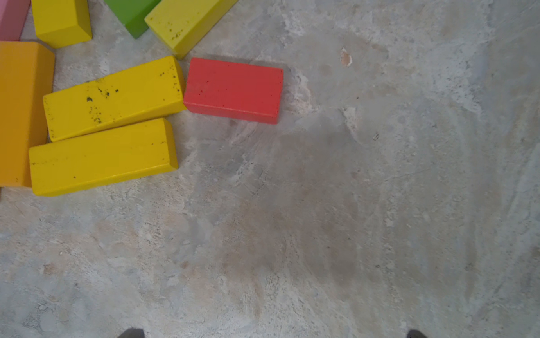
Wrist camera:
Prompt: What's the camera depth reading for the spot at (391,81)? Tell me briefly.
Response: Roughly 18.2 cm from the viewpoint.

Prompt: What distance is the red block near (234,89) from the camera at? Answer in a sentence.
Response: Its depth is about 17.1 cm.

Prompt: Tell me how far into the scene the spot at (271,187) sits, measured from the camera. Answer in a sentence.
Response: It's about 17.5 cm away.

